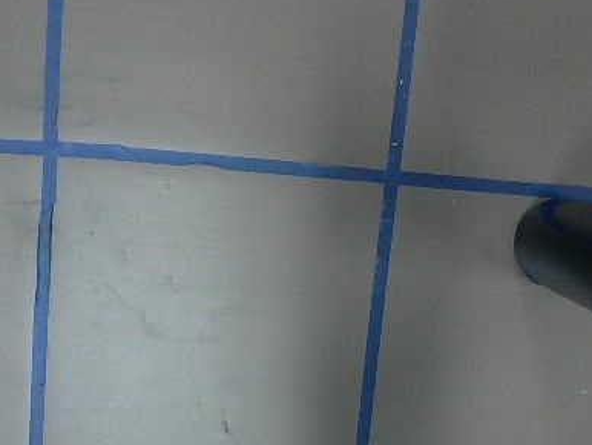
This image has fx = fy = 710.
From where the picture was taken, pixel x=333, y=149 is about 50 cm away.
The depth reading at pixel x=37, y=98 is 49 cm.
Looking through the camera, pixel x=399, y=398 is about 53 cm away.
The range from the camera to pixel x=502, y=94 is 51 cm.
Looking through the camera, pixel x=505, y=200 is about 52 cm away.
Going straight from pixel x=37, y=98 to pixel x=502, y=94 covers 32 cm.
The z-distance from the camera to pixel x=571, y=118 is 51 cm.
